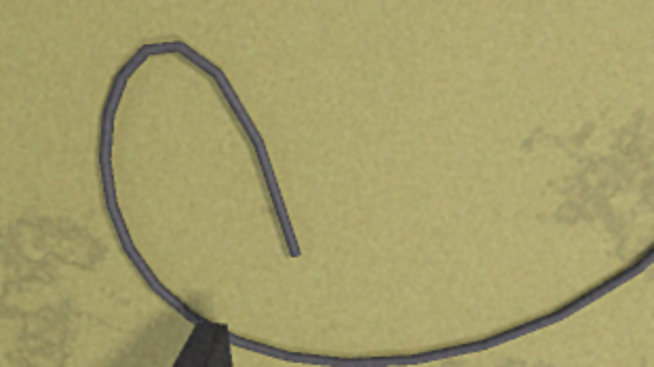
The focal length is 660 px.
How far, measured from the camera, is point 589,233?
0.246m

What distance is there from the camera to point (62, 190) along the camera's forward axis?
256 mm

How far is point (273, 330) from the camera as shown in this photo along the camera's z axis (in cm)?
27.0

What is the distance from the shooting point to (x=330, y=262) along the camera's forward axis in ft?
0.846
